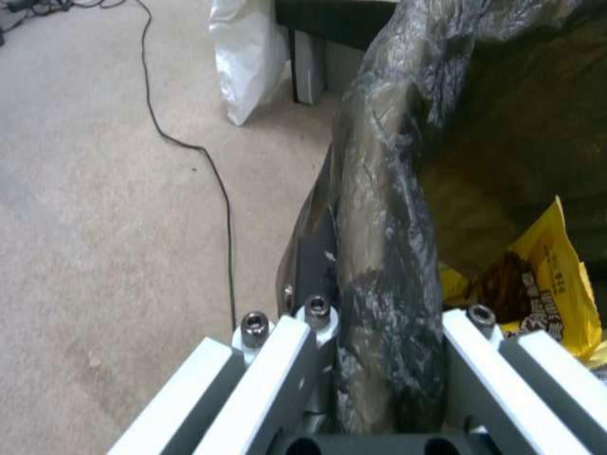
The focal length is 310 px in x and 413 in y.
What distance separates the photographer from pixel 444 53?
0.415 feet

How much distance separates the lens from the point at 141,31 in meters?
1.313

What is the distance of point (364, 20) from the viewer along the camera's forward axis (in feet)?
2.290

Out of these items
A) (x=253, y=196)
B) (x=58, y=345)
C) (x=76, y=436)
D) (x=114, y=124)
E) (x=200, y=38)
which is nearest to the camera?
(x=76, y=436)

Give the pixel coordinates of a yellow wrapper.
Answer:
(550, 272)

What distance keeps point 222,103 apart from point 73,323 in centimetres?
60.7

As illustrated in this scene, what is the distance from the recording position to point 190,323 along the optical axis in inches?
22.59

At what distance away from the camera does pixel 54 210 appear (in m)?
0.750

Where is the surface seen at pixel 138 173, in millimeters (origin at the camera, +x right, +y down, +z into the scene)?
(-437, -111, 810)

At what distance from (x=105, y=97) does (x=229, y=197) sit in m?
0.629

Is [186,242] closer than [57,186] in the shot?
Yes

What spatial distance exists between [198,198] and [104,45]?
0.914m

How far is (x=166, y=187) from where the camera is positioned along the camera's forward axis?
77.4 centimetres

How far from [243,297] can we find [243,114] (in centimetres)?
45.8

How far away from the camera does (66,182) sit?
31.65 inches

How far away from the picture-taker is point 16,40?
131.3 centimetres

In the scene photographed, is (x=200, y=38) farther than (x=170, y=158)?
Yes

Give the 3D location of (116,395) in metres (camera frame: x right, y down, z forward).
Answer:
(-0.312, 0.207, 0.510)
